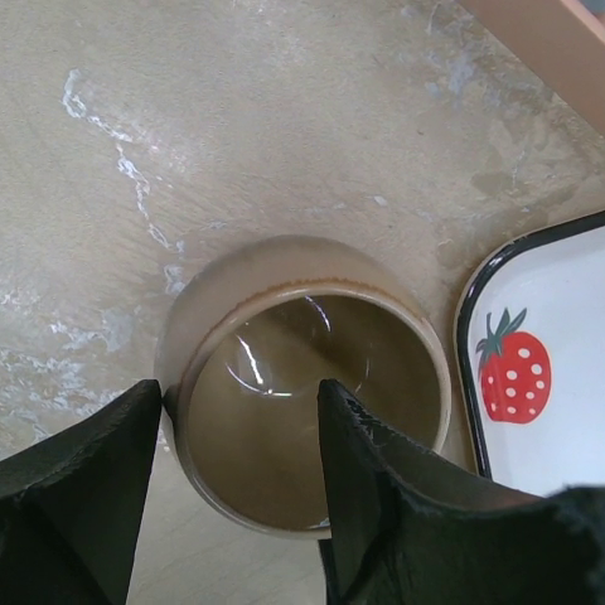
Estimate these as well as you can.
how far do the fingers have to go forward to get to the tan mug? 5.6 centimetres
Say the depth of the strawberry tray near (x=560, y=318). 24.4 centimetres
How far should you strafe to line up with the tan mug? right: 1.9 centimetres
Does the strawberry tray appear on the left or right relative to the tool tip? right
